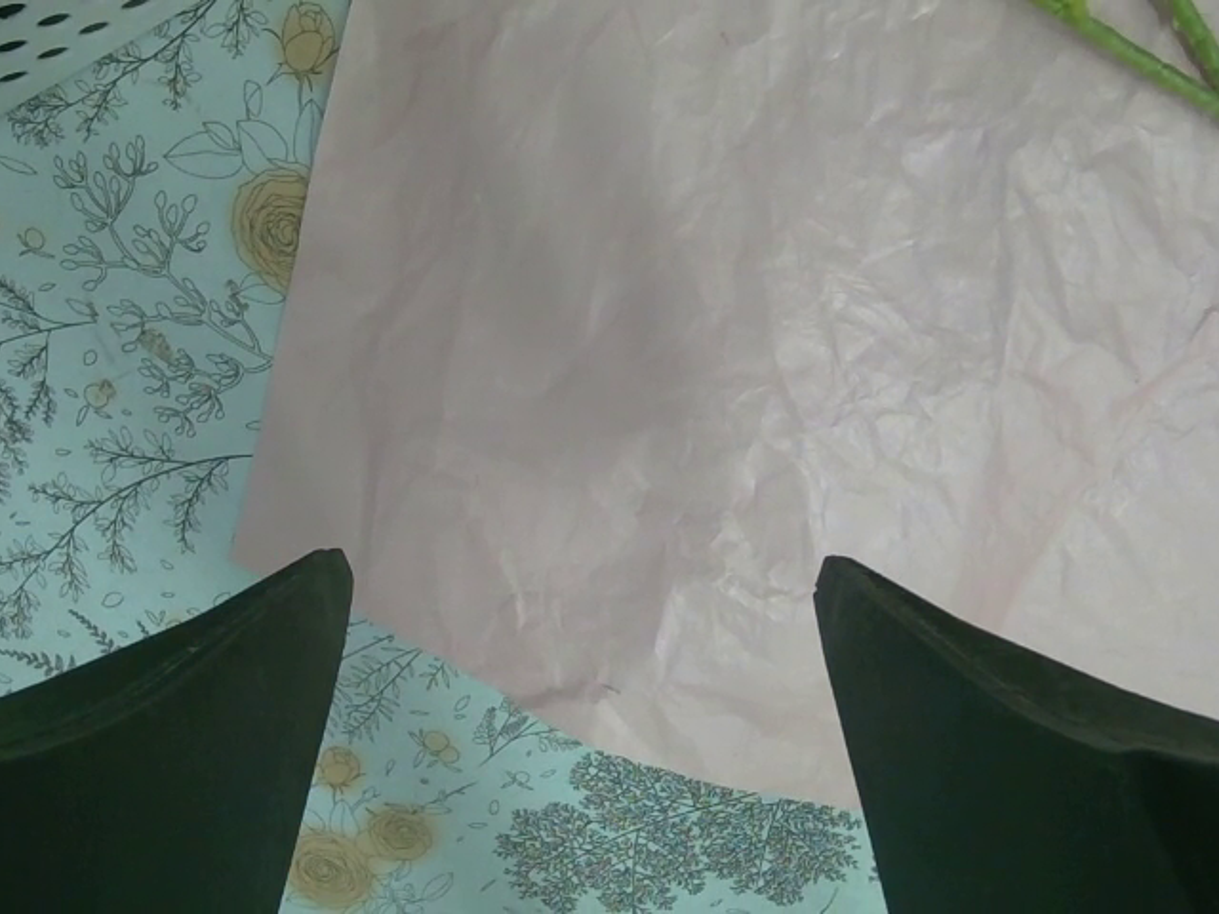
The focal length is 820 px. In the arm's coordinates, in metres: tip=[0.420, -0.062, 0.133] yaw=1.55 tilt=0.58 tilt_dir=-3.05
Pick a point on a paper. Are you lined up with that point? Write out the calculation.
Paper: pixel (787, 284)
Going straight down, the gripper lands at: (620, 413)
Gap right in the picture ≈ 0.051 m
Gap up in the picture ≈ 0.042 m
Picture right, in the arm's axes = (cos(yaw), sin(yaw)) = (cos(1.55), sin(1.55)) = (0.021, 1.000)
Picture up, in the arm's axes = (-sin(yaw), cos(yaw)) = (-1.000, 0.021)
Move = gap right × picture right + gap up × picture up = 0.051 × (0.021, 1.000) + 0.042 × (-1.000, 0.021) = (-0.041, 0.052) m
Goal = tip + move = (0.420, -0.062) + (-0.041, 0.052) = (0.379, -0.010) m
Distance to move = √((-0.041)² + 0.052²) = 0.066 m
Lined up (within 0.02 m)? 0.066 ≥ 0.02, so no
